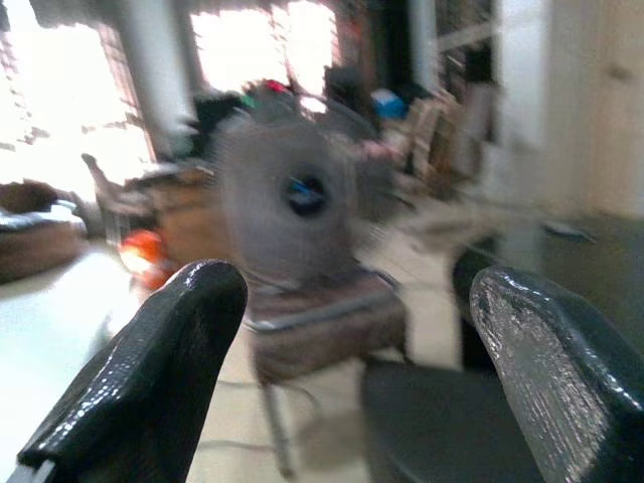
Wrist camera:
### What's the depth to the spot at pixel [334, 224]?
Roughly 97.0 cm.

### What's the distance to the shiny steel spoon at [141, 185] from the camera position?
No shiny steel spoon in this image.

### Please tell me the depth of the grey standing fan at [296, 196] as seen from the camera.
Roughly 93.3 cm.

